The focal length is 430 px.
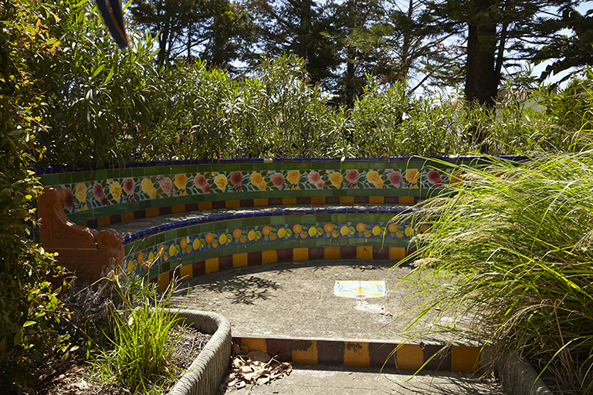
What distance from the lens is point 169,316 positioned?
2188 mm

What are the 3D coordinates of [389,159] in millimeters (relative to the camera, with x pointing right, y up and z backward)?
(1154, 474, -5348)

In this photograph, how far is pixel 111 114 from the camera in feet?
10.4

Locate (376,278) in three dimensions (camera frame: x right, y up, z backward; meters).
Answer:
(0.74, -0.76, -4.00)

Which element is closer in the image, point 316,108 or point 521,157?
point 521,157

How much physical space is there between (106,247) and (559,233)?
7.41 ft

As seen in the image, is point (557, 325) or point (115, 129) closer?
point (557, 325)

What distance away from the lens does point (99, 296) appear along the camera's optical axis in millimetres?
2131

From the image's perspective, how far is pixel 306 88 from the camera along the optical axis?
18.7ft

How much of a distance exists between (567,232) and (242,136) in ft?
13.7

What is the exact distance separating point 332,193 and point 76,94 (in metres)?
3.21

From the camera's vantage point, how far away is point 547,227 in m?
1.73

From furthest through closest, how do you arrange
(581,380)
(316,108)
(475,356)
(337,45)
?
(337,45) → (316,108) → (475,356) → (581,380)

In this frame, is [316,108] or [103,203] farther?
[316,108]

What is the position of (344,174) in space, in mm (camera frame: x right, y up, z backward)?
(609, 287, -5438)

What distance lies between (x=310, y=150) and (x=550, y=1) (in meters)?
7.00

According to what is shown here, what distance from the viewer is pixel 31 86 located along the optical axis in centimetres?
180

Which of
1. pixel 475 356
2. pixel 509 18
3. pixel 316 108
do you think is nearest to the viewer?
pixel 475 356

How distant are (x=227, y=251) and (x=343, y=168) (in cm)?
192

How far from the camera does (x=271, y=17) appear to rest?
55.0 ft

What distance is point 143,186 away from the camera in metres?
4.24

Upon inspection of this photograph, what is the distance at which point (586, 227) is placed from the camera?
1.71 metres

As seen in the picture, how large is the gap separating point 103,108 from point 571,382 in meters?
3.19
